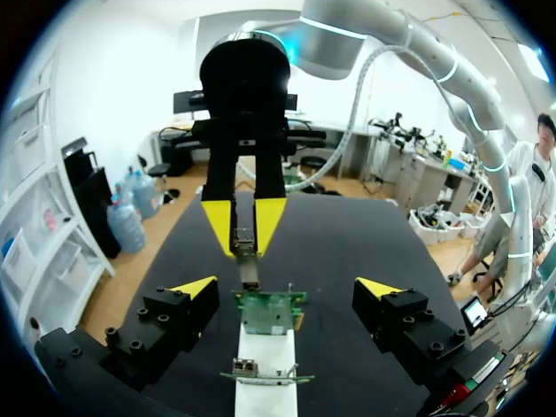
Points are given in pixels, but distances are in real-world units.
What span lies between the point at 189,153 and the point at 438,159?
3539mm

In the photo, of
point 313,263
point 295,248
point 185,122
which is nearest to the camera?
point 313,263

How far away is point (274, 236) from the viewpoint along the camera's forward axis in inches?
16.81

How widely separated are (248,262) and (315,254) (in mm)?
257

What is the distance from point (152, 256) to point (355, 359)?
5.005ft

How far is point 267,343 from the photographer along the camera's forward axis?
0.716 ft

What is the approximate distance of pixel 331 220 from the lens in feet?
1.597

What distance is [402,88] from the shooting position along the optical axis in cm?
191.7

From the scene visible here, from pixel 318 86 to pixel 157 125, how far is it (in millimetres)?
2338

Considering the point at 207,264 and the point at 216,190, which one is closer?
the point at 216,190

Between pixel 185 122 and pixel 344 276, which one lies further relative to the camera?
pixel 185 122

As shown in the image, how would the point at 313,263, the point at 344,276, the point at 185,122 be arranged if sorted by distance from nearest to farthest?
the point at 344,276
the point at 313,263
the point at 185,122

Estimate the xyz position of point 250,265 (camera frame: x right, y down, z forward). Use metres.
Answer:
(-0.023, 0.049, 0.155)

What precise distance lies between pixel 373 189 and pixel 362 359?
246.8 centimetres

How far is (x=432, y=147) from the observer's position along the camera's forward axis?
80.29 inches

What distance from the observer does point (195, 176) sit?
245.8 centimetres

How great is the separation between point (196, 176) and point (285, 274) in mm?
2496

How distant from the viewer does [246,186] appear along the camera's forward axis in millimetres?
2067

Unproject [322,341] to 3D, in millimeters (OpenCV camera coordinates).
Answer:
(66, 203, 227)

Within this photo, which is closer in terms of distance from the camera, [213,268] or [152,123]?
[213,268]

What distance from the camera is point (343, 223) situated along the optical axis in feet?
1.567

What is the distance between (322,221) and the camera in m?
0.482

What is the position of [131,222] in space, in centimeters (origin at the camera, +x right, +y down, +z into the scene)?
(-114.9, 10.4, 113.2)
